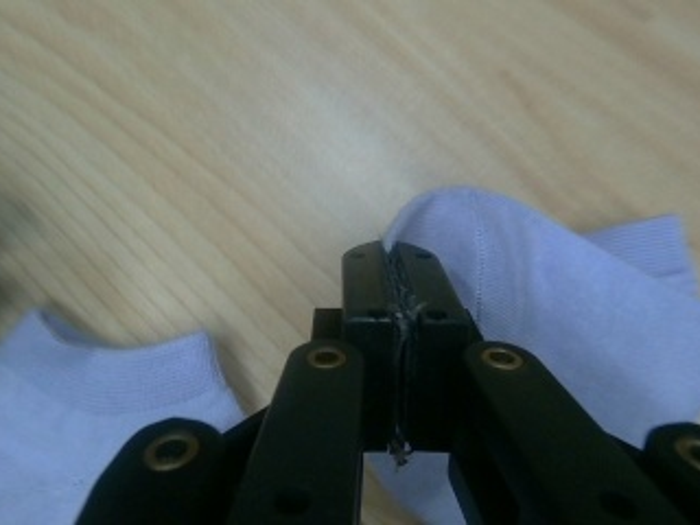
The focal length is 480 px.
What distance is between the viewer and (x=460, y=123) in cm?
16.6

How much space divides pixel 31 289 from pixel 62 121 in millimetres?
61

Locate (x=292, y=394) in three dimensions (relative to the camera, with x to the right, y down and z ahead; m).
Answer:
(-0.008, 0.018, 0.064)

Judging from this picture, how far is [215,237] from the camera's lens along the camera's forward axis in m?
0.15

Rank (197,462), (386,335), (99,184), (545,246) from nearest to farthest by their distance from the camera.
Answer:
1. (197,462)
2. (386,335)
3. (545,246)
4. (99,184)

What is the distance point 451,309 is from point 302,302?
7.2 cm

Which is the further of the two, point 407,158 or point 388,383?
point 407,158

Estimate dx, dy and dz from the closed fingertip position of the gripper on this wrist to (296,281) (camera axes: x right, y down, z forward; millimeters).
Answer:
(-23, -1, 35)

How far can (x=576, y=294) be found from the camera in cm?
12.8

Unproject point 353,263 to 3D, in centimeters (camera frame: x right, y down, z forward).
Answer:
(0.1, 0.0, 10.2)

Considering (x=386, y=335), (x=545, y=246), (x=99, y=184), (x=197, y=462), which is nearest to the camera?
(x=197, y=462)

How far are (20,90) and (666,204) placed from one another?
0.743 feet

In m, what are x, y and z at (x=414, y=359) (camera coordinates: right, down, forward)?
(0.011, 0.016, 0.079)

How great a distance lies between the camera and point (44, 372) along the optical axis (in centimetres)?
13.2

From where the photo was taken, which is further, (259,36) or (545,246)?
(259,36)

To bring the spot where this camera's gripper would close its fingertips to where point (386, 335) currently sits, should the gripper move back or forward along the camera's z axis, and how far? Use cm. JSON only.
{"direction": "back", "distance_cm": 3.3}

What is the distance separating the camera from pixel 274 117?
165 millimetres

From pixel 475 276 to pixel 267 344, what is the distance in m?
0.06

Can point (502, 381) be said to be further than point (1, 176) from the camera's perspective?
No

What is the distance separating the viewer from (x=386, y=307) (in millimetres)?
82

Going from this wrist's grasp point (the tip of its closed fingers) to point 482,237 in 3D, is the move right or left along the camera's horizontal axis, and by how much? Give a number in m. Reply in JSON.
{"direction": "right", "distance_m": 0.032}

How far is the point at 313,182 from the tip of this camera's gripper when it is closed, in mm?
59

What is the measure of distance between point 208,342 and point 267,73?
0.10m

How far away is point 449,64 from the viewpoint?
0.17 m

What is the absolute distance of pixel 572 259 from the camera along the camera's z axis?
12.9 cm

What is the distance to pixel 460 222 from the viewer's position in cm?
14.0
